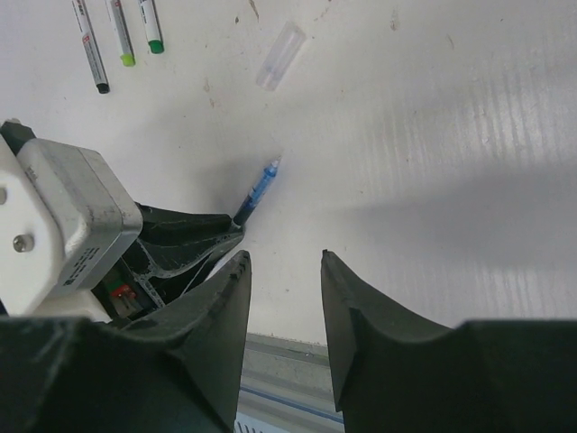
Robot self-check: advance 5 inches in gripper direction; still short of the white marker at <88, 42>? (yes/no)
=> Yes
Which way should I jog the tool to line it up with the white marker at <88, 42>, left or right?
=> left
